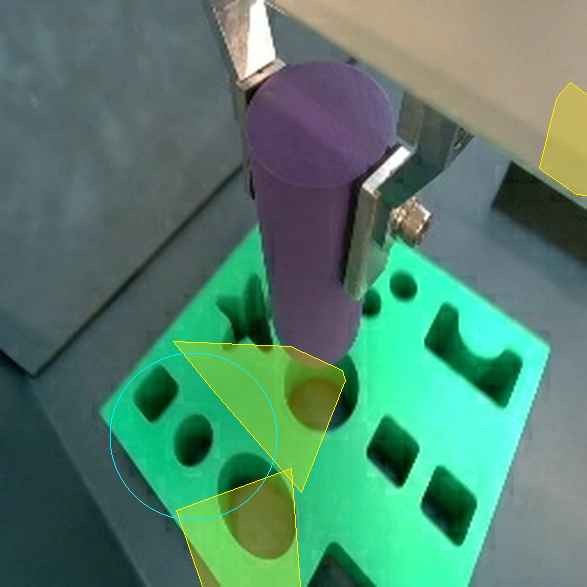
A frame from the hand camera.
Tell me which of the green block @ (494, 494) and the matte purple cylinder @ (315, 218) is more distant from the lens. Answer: Looking at the green block @ (494, 494) and the matte purple cylinder @ (315, 218), the one further back is the green block.
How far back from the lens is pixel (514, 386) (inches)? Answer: Measured from the camera, pixel (514, 386) is 9.7 inches away.
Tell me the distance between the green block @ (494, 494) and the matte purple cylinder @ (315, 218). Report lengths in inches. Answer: The matte purple cylinder @ (315, 218) lies at a distance from the green block @ (494, 494) of about 7.5 inches.
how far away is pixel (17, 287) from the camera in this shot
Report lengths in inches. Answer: From the lens, pixel (17, 287) is about 12.0 inches away.
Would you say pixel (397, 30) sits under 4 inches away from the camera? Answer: Yep.
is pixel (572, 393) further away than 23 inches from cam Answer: Nope.
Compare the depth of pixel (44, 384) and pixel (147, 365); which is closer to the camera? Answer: Of pixel (44, 384) and pixel (147, 365), nearest the camera position is pixel (147, 365).
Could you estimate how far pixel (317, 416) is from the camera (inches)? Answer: The depth of pixel (317, 416) is 11.4 inches.
